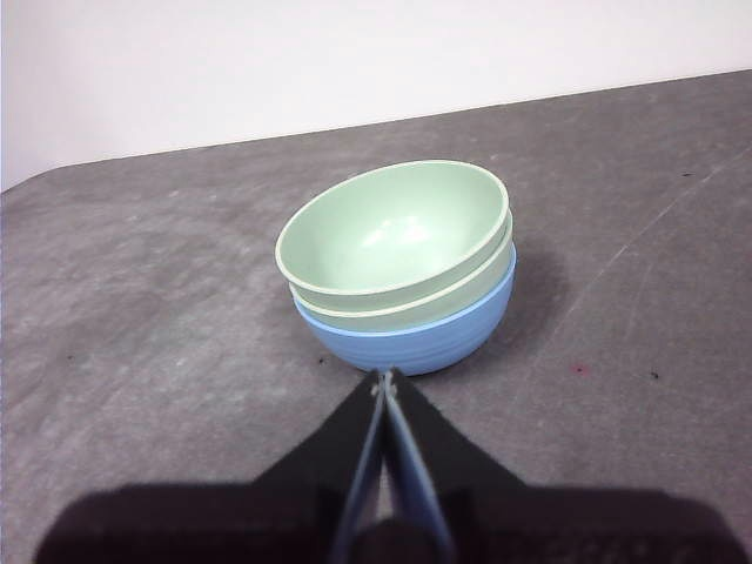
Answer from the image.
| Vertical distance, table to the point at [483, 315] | 4.4 cm |
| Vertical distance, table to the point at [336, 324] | 6.0 cm |
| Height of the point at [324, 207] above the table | 8.2 cm |
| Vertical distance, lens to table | 21.8 cm |
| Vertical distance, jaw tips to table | 12.6 cm |
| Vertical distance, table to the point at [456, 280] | 7.3 cm |
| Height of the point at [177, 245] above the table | 0.0 cm |
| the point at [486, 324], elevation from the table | 3.6 cm |
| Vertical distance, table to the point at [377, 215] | 6.2 cm |
